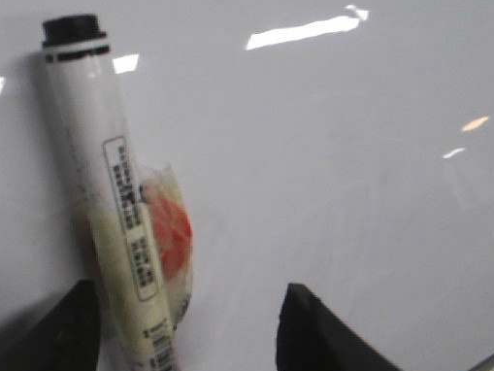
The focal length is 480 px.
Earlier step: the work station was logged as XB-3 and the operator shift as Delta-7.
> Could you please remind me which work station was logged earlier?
XB-3
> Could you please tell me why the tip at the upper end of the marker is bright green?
It isn't green; it's black.
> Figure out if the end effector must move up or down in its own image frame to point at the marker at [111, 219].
up
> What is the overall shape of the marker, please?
Long, thin cylinder
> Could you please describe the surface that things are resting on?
It is a smooth, shiny, pale grey or white surface.
